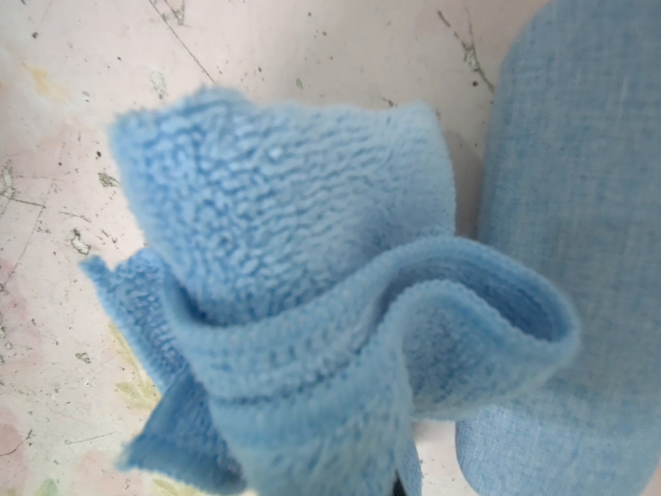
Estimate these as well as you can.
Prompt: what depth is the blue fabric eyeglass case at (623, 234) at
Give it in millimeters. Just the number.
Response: 91

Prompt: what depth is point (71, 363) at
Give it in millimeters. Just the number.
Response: 192

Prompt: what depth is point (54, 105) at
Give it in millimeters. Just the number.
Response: 148

